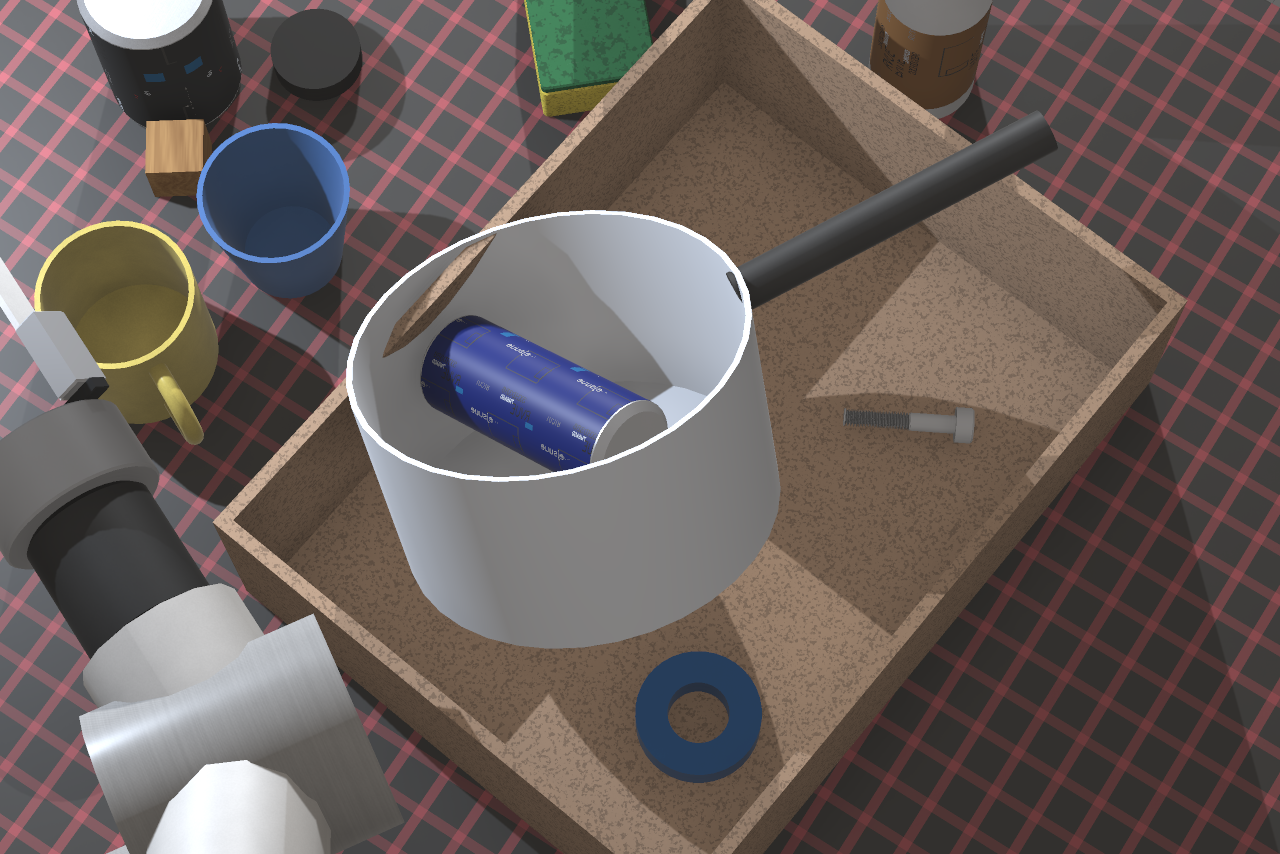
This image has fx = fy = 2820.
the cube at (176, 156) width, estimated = 0.03 m
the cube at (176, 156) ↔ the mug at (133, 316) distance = 0.09 m
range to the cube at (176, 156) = 1.55 m
